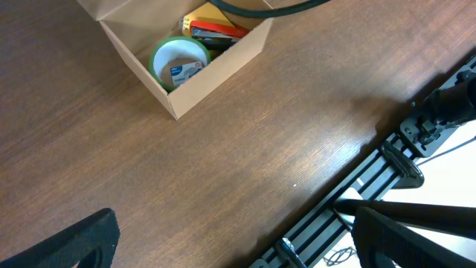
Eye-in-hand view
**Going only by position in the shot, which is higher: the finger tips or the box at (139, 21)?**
the box at (139, 21)

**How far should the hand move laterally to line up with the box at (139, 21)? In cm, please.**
14.4 to the left

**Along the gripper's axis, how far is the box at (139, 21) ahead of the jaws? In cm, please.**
31.3

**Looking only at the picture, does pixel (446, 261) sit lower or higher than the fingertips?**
lower

